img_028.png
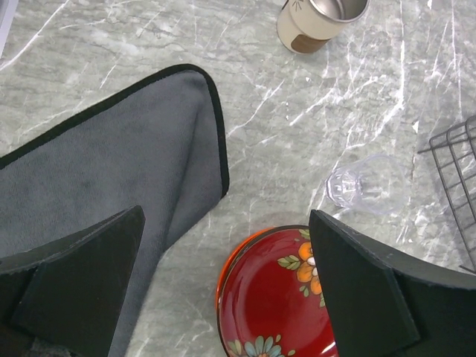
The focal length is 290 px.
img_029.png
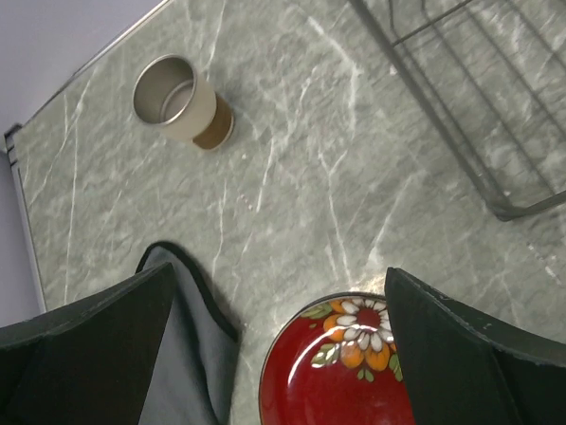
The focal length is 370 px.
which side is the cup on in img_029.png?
left
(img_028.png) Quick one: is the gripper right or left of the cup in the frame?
left
